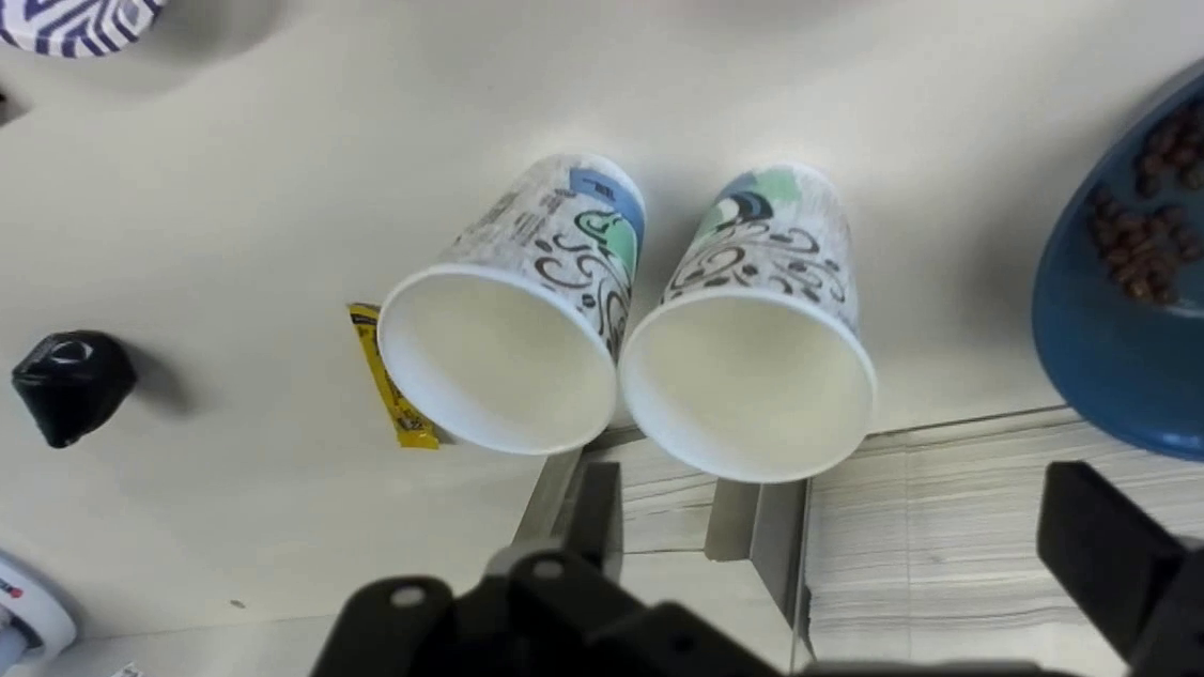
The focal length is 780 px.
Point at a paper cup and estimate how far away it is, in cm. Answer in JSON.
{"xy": [506, 319], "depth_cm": 33.0}
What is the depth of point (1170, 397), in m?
0.33
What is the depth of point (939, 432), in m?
0.42
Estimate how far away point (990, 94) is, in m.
0.30
